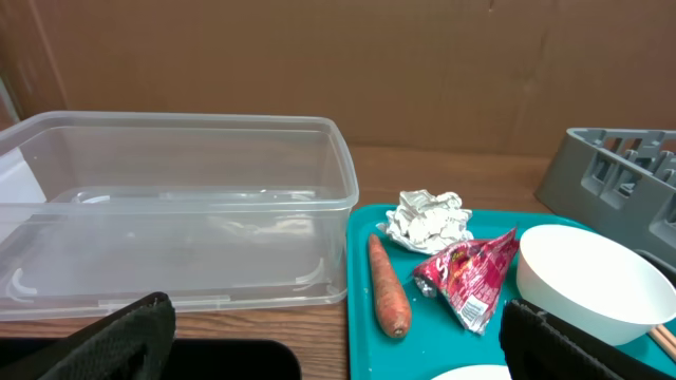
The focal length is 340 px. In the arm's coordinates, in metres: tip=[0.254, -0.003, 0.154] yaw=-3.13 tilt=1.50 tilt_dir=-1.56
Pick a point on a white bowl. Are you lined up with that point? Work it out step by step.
White bowl: at (585, 279)
Where the gripper would land if it went straight down: below the picture
Error right in the picture ≈ 0.223 m
Error up in the picture ≈ 0.150 m
Picture right, in the arm's axes = (cos(yaw), sin(yaw)) = (cos(-3.13), sin(-3.13)) = (-1.000, -0.012)
Picture up, in the arm's axes = (-sin(yaw), cos(yaw)) = (0.012, -1.000)
Move = error right · picture right + error up · picture up = 0.223 · (-1.000, -0.012) + 0.150 · (0.012, -1.000) = (-0.221, -0.153) m
New position = tip + move = (0.254, -0.003) + (-0.221, -0.153) = (0.033, -0.156) m
Length of the move = √((-0.221)² + (-0.153)²) = 0.269 m
Lined up (within 0.02 m)? 0.269 ≥ 0.02, so no
